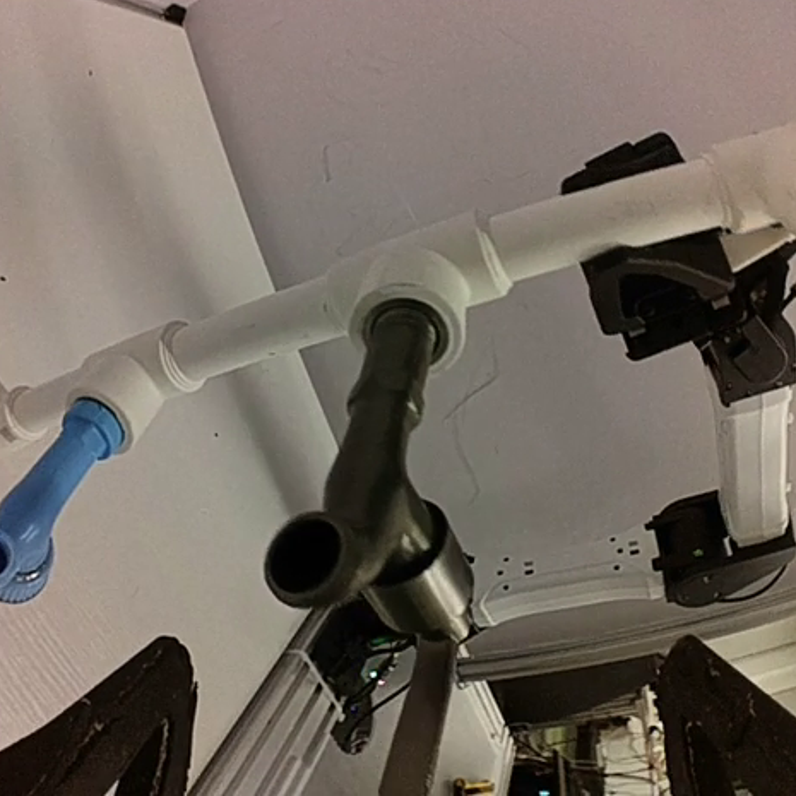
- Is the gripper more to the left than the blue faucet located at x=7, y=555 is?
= No
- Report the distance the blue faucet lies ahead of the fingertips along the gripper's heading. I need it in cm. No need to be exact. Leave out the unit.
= 5
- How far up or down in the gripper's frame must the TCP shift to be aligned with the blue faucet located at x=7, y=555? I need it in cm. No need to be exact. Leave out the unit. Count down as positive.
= 3
